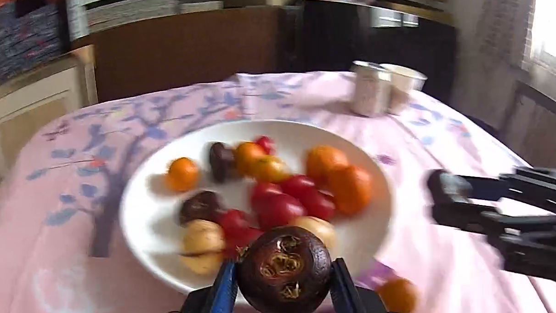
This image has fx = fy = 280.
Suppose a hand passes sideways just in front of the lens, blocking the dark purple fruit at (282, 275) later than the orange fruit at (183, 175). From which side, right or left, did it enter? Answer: left
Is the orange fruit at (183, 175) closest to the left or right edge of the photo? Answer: left
